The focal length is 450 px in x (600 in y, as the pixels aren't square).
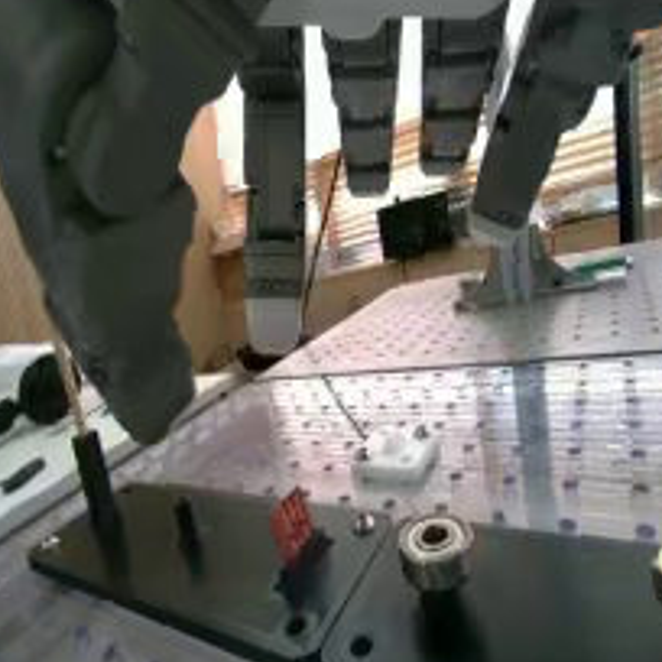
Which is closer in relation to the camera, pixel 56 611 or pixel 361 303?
pixel 56 611

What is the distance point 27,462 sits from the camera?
0.675 metres

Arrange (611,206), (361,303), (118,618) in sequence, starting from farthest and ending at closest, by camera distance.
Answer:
(361,303) > (611,206) > (118,618)

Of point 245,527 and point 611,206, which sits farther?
point 611,206

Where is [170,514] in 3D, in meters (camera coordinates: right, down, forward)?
(-0.089, 0.076, 0.243)

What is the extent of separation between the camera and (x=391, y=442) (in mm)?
243

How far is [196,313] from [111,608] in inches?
128.58

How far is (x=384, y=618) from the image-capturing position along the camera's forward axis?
145mm

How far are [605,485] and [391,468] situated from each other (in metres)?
0.095

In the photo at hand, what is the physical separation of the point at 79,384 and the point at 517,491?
3.029 feet

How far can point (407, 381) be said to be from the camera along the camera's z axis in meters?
0.360

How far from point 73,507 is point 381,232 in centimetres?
249.6

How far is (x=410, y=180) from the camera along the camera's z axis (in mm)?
2697

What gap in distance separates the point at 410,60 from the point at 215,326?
1.991 meters

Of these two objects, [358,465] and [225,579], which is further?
[358,465]

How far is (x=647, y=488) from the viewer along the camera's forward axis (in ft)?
0.577

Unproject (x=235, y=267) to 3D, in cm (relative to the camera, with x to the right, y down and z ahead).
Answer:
(-74.1, -36.9, 344.1)

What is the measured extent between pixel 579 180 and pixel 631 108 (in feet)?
2.159

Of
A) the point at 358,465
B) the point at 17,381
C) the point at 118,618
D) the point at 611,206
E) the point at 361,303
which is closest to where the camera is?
the point at 118,618

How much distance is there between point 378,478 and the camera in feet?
0.766

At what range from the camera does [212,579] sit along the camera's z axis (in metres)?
0.185

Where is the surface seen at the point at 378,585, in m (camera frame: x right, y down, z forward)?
(0.017, 0.069, 0.158)

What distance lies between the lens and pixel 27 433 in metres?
0.822
